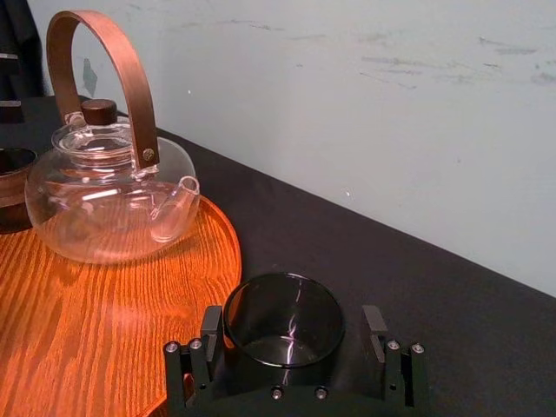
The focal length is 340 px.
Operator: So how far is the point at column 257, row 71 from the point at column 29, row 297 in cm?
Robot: 33.9 cm.
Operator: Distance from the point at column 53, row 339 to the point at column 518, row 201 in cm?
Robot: 37.8 cm.
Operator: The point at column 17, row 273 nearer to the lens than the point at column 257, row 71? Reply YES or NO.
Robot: YES.
